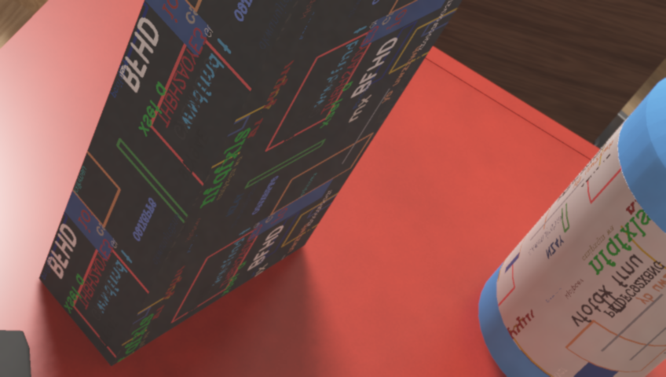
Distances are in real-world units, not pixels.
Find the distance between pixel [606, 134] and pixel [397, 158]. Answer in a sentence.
Taking depth into account, pixel [606, 134] and pixel [397, 158] are 127.7 cm apart.
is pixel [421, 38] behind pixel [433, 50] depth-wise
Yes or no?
no
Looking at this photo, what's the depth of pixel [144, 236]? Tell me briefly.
The depth of pixel [144, 236] is 36.8 cm.
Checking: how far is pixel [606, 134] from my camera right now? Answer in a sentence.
Relative to the camera, pixel [606, 134] sits at a depth of 174.5 cm.
